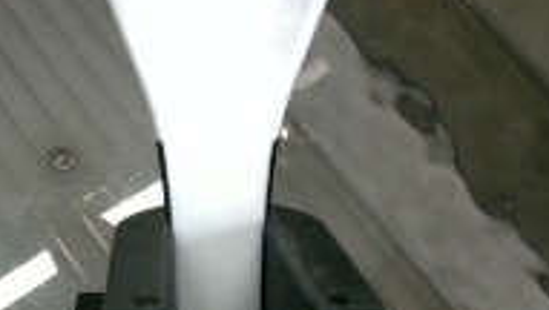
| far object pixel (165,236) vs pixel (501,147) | Pixel (501,147) |
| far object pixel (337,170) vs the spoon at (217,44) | Pixel (337,170) |
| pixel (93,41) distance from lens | 20.1 cm |
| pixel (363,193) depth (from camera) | 20.9 cm |
